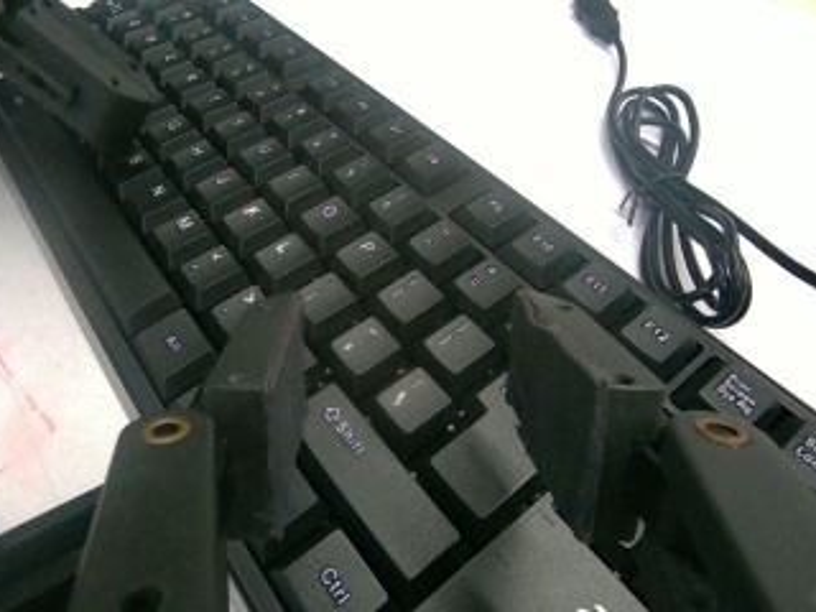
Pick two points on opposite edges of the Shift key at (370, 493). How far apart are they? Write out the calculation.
Physical size ≈ 1.7 cm
Edges: (343, 517), (404, 466)
Size in the image = √((404 − 343)² + (517 − 466)²) = 80 px
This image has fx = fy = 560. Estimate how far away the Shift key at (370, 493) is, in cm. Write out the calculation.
Distance = focal length × physical size ÷ size in the image = 560 × 1.7 ÷ 80 = 11.9 cm
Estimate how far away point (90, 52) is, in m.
0.173
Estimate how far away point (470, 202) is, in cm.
16.7
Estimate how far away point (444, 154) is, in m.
0.182
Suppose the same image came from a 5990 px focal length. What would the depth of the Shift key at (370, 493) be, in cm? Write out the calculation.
Distance = focal length × physical size ÷ size in the image = 5990 × 1.7 ÷ 80 = 127.3 cm
